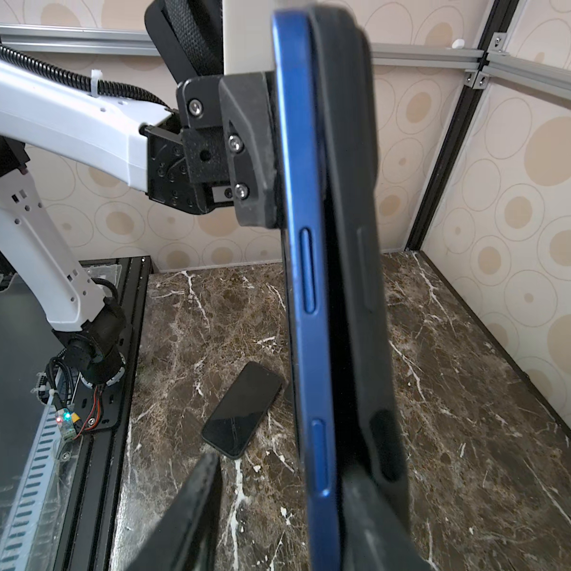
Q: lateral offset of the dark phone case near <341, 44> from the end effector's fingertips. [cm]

About 1.5 centimetres right, I think.

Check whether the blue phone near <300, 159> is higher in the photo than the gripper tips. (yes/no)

Yes.

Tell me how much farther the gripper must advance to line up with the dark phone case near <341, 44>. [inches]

Roughly 0.8 inches ahead of the tips.

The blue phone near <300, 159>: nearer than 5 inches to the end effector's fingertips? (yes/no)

Yes

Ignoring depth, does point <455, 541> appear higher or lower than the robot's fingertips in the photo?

Point <455, 541> is lower in the photo.

